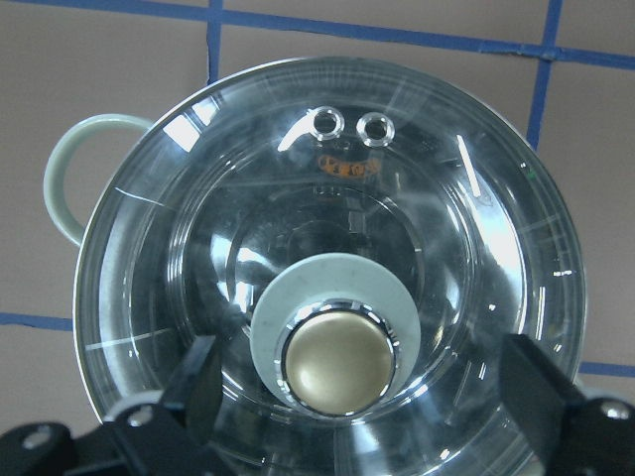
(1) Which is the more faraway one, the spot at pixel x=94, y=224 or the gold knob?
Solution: the spot at pixel x=94, y=224
